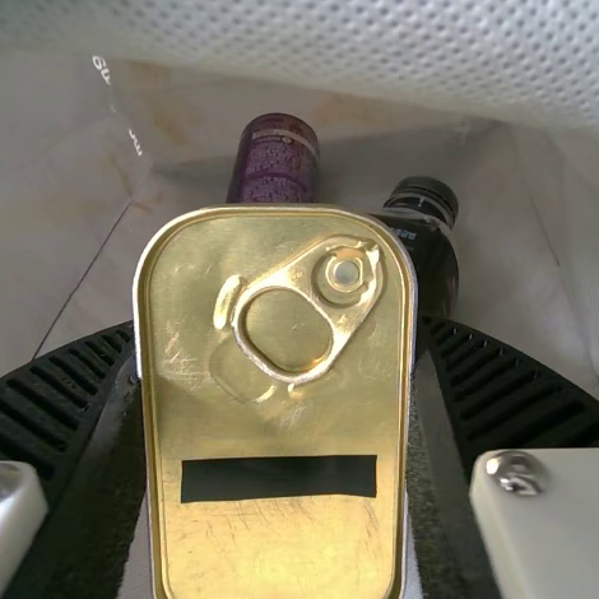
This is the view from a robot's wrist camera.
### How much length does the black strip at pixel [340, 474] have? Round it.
Approx. 4 centimeters

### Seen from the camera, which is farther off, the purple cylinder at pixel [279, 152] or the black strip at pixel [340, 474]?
The purple cylinder

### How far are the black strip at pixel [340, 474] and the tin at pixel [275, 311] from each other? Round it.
Approx. 4 centimeters

